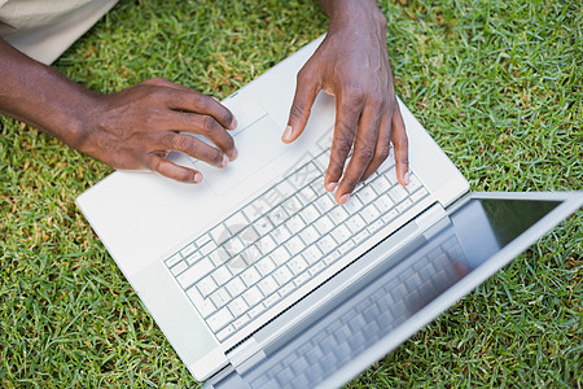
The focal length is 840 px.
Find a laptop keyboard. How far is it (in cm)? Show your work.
Position in the image: (284, 243)
Edge pixels: (188, 294), (413, 175)
Size in the image = √((413 - 188)² + (294 - 175)²) = 255 px
Actual size ≈ 27.0 cm
Depth = focal length × actual size / size in the image = 840 × 27.0 / 255 = 88.9 cm
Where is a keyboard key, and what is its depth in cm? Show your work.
Position in the image: (194, 272)
Edge pixels: (179, 283), (210, 262)
Size in the image = √((210 - 179)² + (283 - 262)²) = 37 px
Actual size ≈ 3.9 cm
Depth = focal length × actual size / size in the image = 840 × 3.9 / 37 = 88.5 cm
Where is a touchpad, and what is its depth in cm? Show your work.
Position in the image: (249, 154)
Edge pixels: (213, 189), (277, 126)
Size in the image = √((277 - 213)² + (189 - 126)²) = 90 px
Actual size ≈ 9.9 cm
Depth = focal length × actual size / size in the image = 840 × 9.9 / 90 = 92.4 cm
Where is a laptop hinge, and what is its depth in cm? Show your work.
Position in the image: (245, 355)
Edge pixels: (232, 365), (259, 346)
Size in the image = √((259 - 232)² + (365 - 346)²) = 33 px
Actual size ≈ 3.4 cm
Depth = focal length × actual size / size in the image = 840 × 3.4 / 33 = 86.5 cm
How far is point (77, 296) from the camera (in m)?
0.997
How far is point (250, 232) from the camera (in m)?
0.894
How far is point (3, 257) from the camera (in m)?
1.007
